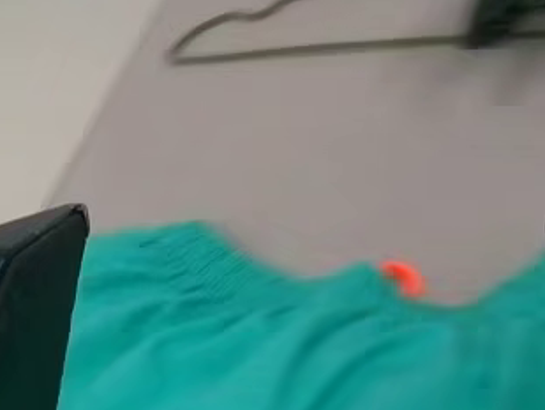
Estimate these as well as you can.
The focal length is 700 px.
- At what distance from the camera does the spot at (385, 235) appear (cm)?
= 32.2
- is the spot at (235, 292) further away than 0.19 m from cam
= Yes.
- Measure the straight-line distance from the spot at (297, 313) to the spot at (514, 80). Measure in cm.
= 19.3
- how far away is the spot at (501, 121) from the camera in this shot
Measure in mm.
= 358
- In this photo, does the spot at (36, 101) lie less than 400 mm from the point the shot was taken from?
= No.
